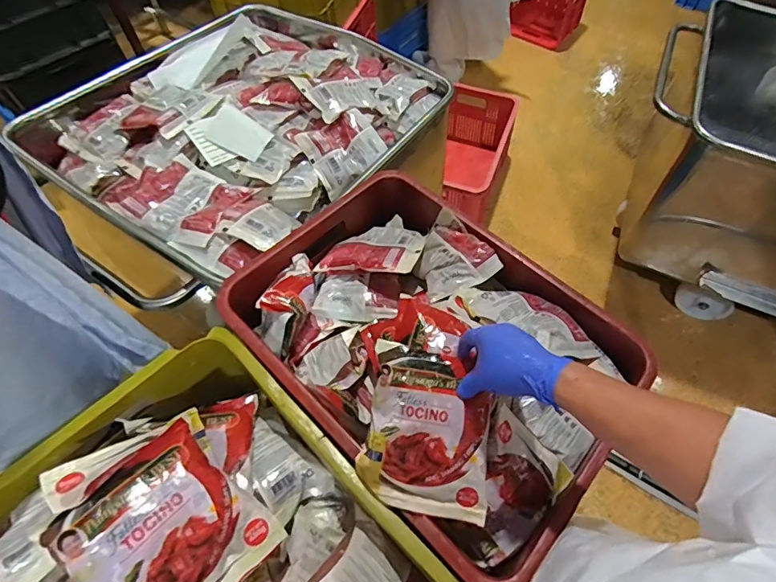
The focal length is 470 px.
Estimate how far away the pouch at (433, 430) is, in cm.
50.5
